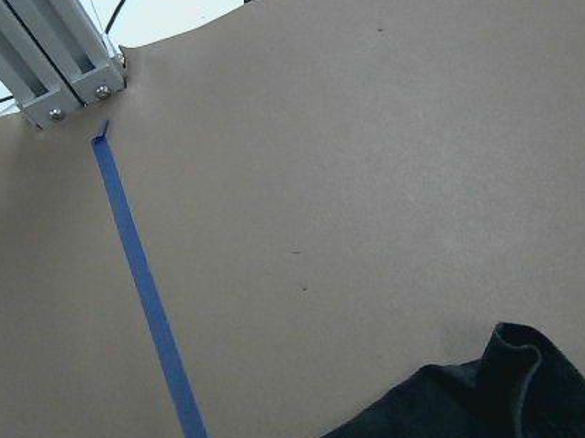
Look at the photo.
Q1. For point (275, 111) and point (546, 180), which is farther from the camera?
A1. point (275, 111)

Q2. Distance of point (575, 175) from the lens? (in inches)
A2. 12.5 in

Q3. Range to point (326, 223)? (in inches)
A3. 13.3 in

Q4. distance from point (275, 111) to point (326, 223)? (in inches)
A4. 3.4 in

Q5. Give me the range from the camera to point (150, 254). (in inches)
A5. 13.9 in

